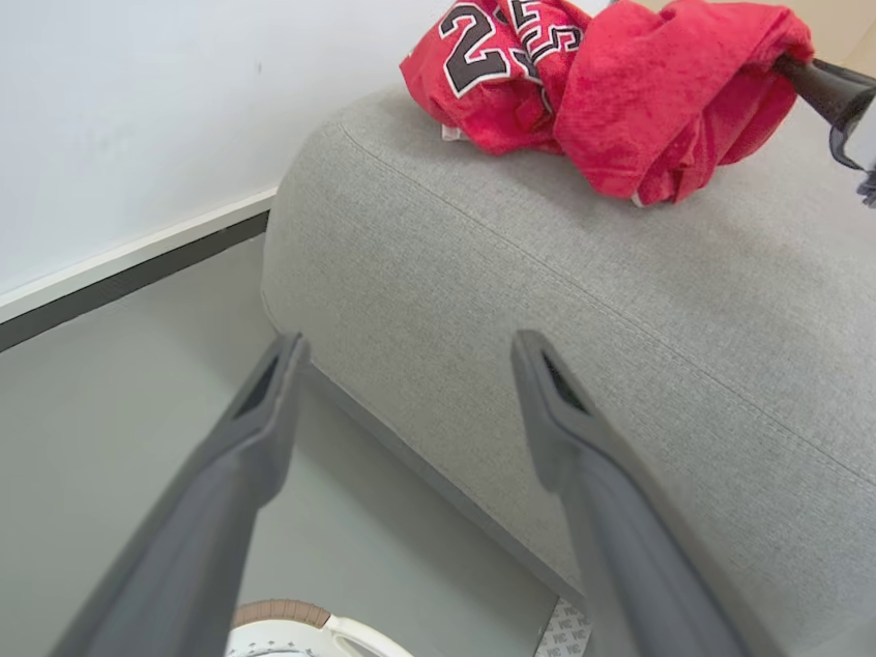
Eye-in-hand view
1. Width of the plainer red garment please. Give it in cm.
12.8 cm
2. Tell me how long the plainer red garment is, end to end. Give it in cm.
27.3 cm
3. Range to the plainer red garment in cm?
31.7 cm
